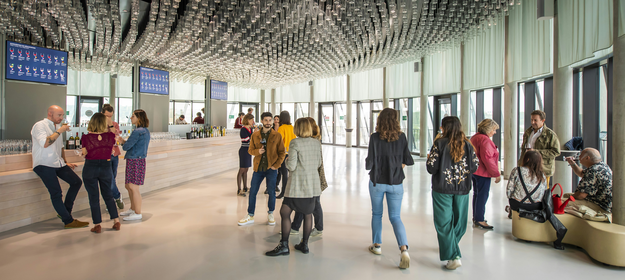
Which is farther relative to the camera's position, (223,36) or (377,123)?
(223,36)

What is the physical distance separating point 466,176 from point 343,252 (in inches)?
60.2

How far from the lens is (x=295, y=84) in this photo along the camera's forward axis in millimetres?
21141

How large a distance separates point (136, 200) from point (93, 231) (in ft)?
2.28

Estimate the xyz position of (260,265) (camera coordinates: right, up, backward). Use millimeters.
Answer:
(-527, -1263, -3264)

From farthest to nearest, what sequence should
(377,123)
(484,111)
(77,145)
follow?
(484,111) > (77,145) > (377,123)

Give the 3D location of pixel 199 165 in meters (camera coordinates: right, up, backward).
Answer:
(-3.05, -0.70, -8.73)

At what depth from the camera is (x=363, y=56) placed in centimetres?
1134

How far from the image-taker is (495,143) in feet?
31.4

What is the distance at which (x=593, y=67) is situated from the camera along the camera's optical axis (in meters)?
5.74

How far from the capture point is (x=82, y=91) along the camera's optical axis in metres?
11.4

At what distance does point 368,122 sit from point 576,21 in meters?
13.5

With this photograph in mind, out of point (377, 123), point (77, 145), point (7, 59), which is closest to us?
point (377, 123)

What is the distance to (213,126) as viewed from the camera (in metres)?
13.0

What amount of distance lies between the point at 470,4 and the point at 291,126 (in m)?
4.35

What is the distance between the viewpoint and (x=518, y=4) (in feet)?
19.2

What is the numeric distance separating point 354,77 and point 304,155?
15.8 meters

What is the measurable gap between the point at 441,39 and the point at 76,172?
8.76 metres

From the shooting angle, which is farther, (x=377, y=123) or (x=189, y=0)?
(x=189, y=0)

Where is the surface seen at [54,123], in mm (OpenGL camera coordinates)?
(-3446, 227, -4332)

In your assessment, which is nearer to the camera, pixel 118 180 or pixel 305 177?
pixel 305 177

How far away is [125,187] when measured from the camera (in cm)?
594

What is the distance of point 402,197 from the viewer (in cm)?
322
